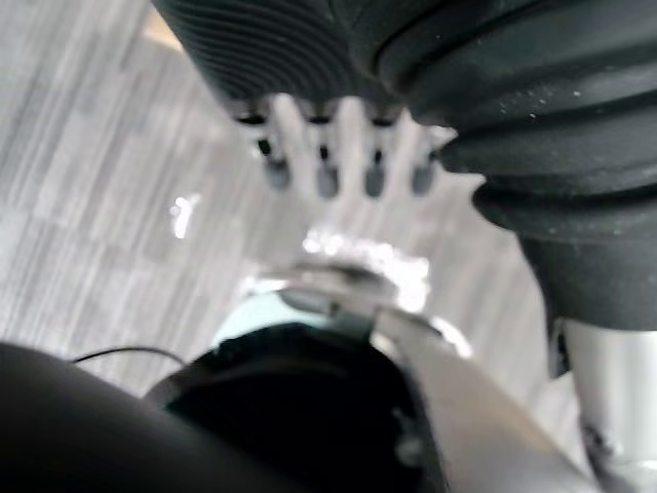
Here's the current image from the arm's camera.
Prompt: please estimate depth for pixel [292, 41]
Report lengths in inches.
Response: I'd say 2.8 in.

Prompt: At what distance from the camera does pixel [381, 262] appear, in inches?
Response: About 23.3 in.

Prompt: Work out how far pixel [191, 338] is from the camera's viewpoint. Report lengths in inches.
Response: The camera is 23.5 in from pixel [191, 338].

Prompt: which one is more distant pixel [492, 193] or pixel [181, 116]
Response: Pixel [181, 116], by depth.

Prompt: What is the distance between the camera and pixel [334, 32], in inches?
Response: It's roughly 2.7 in from the lens.

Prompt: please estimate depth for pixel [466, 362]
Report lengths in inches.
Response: 5.4 in.

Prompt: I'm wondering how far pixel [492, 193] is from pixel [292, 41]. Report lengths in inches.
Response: That's roughly 2.3 in.

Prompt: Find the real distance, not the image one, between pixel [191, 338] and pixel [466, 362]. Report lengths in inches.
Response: That's roughly 22.9 in.

